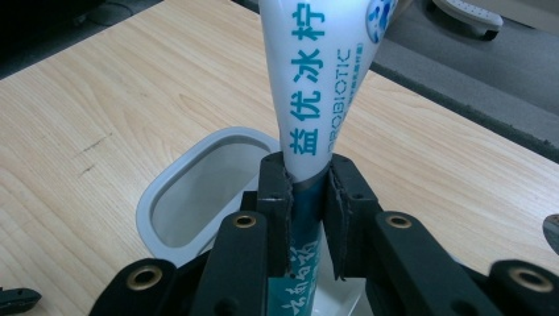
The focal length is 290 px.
If you stretched a string from the grey cup at column 191, row 198 straight to the spot at column 483, row 152, how long would it be?
1. 15.8 cm 2. 30.0 cm 3. 57.0 cm
2
what depth is the white tube at column 317, row 92 at
1. 3.4 cm 2. 7.2 cm 3. 1.6 cm 4. 15.2 cm
2
hey which is further back, the spot at column 57, row 65 or the grey cup at column 191, row 198
1. the spot at column 57, row 65 2. the grey cup at column 191, row 198
1
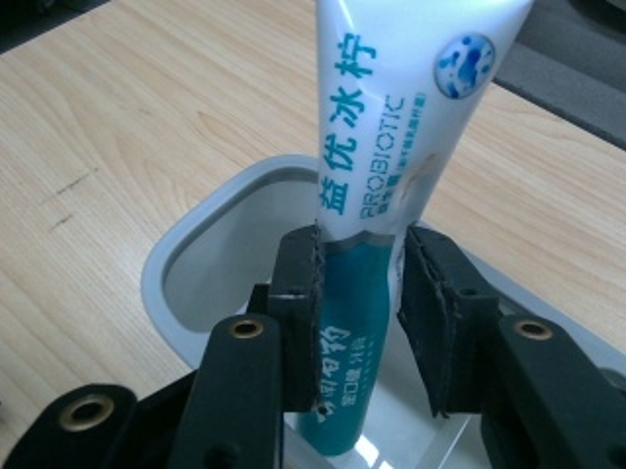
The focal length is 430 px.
If you stretched a string from the spot at column 501, row 280 straight to the light grey cup at column 169, row 280, how long would it be?
1. 19.9 cm 2. 9.5 cm
2
what depth is the spot at column 192, row 122 at
1. 30.4 cm 2. 19.8 cm 3. 12.8 cm
1
hey which is further back, the light grey cup at column 169, row 280 or the spot at column 118, row 395
1. the light grey cup at column 169, row 280 2. the spot at column 118, row 395
1
